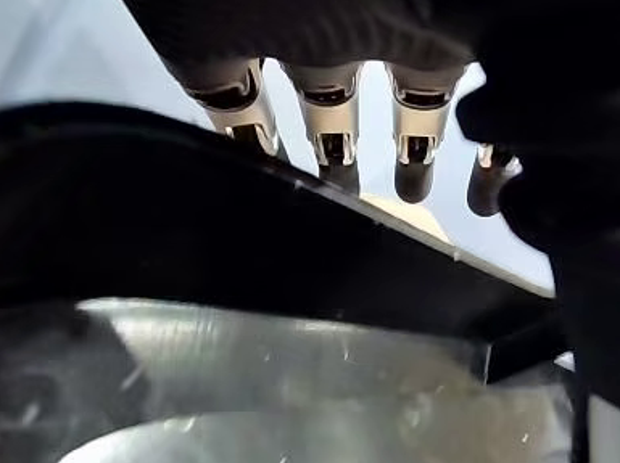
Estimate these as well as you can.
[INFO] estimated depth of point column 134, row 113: 95 millimeters
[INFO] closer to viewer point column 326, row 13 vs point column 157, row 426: point column 326, row 13
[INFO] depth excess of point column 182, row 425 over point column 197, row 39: 21 millimeters
